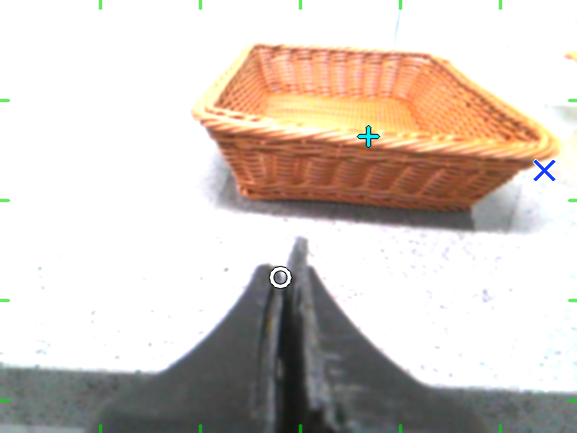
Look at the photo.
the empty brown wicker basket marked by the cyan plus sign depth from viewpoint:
26.3 cm
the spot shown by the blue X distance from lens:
41.9 cm
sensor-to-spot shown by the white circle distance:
12.0 cm
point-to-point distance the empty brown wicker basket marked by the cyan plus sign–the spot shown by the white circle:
16.2 cm
